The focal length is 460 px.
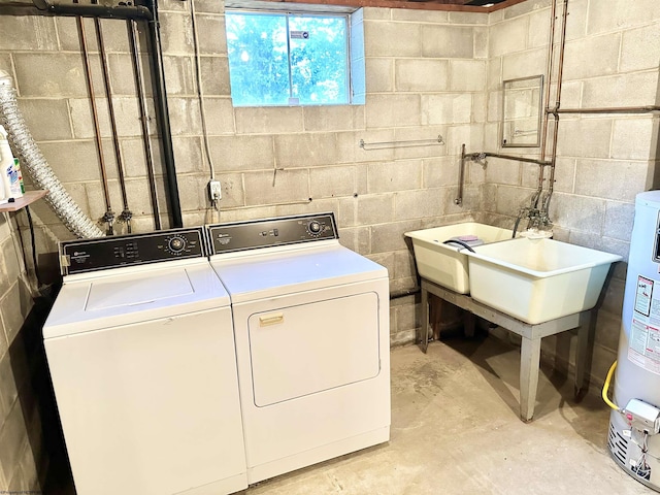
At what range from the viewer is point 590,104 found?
7.71 feet

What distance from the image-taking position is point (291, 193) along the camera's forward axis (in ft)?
8.59

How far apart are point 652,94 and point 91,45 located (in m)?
2.58

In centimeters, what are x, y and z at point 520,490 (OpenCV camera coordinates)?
(78, 100, 187)

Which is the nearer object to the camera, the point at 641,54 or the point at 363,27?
the point at 641,54

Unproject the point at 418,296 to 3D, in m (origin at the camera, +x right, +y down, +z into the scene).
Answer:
(0.60, 0.34, 3.13)

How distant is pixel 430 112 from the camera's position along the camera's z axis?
2.87 m

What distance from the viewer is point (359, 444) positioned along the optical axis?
2104 millimetres

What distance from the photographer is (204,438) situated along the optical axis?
1.77 metres

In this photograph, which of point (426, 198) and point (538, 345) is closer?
point (538, 345)

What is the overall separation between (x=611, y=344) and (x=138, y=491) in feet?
7.65

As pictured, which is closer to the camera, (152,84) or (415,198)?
(152,84)

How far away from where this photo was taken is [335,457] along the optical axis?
209 cm

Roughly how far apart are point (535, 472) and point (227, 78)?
92.9 inches

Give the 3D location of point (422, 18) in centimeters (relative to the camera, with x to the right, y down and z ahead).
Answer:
(55, -137, 272)

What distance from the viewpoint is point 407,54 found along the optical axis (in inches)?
108

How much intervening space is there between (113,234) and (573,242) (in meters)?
2.47

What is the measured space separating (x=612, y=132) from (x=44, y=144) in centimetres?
274

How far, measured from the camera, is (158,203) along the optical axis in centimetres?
237

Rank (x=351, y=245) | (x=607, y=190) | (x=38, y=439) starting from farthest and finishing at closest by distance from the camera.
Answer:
(x=351, y=245), (x=607, y=190), (x=38, y=439)

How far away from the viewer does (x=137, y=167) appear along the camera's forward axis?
230 centimetres

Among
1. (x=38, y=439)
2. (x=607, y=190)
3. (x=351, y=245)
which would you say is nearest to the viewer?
(x=38, y=439)

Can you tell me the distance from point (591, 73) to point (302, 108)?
150cm
